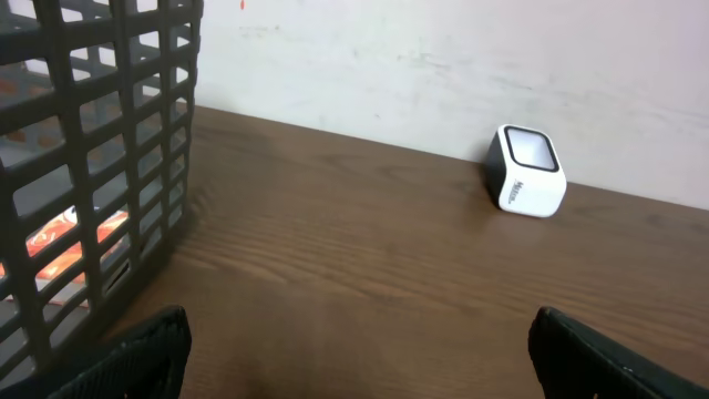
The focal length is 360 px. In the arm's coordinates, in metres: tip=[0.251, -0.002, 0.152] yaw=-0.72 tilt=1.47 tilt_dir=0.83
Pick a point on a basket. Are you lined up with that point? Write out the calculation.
Basket: at (80, 226)
Where the gripper would land, going straight down: below the image
Error right in the image ~ -0.130 m
Error up in the image ~ 0.082 m
Image right, in the arm's axes = (cos(yaw), sin(yaw)) = (cos(-0.72), sin(-0.72)) = (0.752, -0.659)
Image up, in the arm's axes = (-sin(yaw), cos(yaw)) = (0.659, 0.752)
Move = error right * image right + error up * image up = -0.130 * (0.752, -0.659) + 0.082 * (0.659, 0.752) = (-0.044, 0.147) m
New position = tip + move = (0.251, -0.002) + (-0.044, 0.147) = (0.207, 0.145) m
Distance to move = sqrt((-0.044)**2 + 0.147**2) = 0.153 m
Lined up (within 0.02 m)? 0.153 >= 0.02, so no
